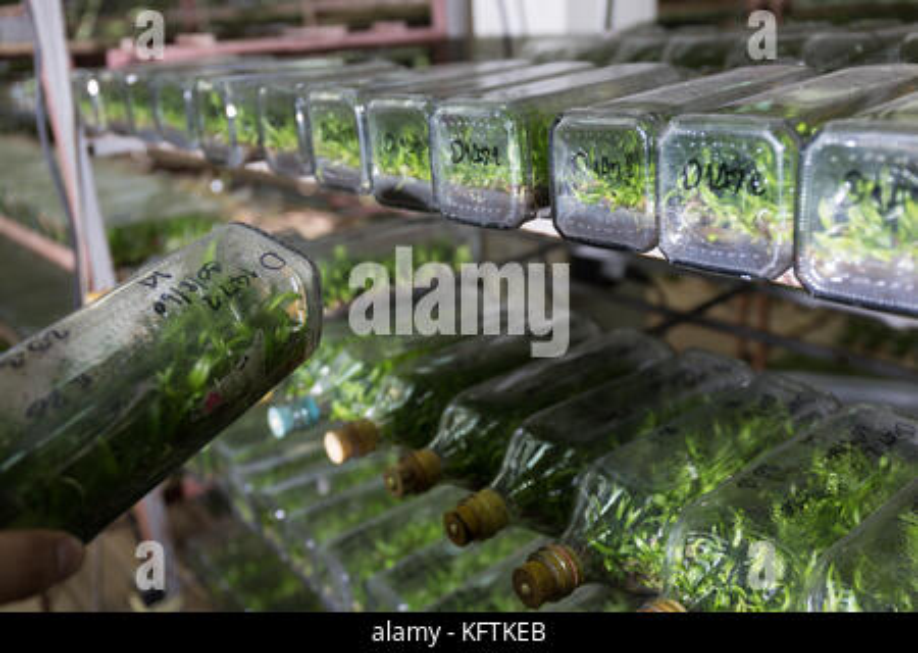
**The clear glass bottle at (661,486) closer than 200 centimeters to the lens? Yes or no?**
yes

**Range to the gold bottle cap at (547,576)? In cm, please. No need to be exact. Tell me briefly.**
Depth: 62 centimeters.

**If I'm looking through this camera, how far away is the tissue culture container at (631,156)? In cm, please. No need to be exact. Tell me briefly.**
Approximately 57 centimeters.

**Farther one, the point at (445,149) or the point at (900,274)? Answer in a sentence.**
I'd go with the point at (445,149).

**Is the point at (729,258) farther from the camera than the point at (776,392)? Yes or no?**
no

**How far apart are the point at (776,392) and the clear glass bottle at (661,486) in real space, point to point? In cm, please. No need to be exact. Tell me briefly.**
About 13 centimeters.

